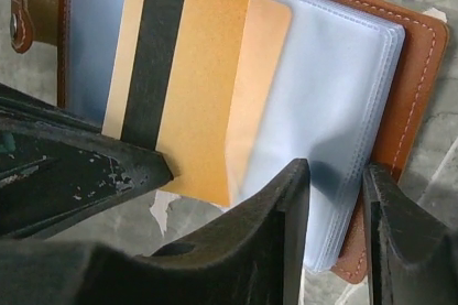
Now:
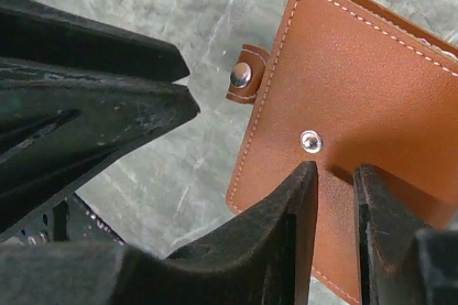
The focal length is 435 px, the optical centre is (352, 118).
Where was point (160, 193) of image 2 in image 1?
hidden
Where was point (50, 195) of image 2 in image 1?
moved
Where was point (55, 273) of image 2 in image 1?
on the gripper
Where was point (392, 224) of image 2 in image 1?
on the gripper
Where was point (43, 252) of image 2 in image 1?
on the gripper
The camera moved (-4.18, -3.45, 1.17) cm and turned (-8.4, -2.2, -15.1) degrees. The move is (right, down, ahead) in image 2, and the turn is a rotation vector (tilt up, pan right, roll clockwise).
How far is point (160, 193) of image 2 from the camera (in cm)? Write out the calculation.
Same point in image 1: hidden, so can't triangulate
Depth: about 24.6 cm
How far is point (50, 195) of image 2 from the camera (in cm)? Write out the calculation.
Same point in image 1: it moved, so can't triangulate
Depth: about 12.9 cm
